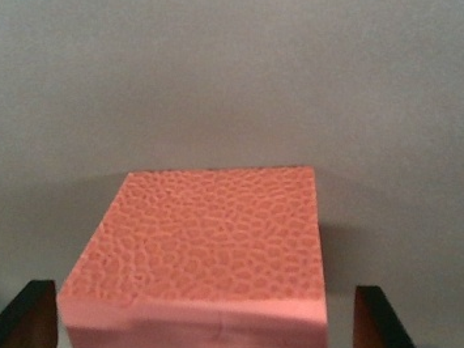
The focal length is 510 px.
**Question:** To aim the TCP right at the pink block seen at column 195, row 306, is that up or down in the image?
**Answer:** up

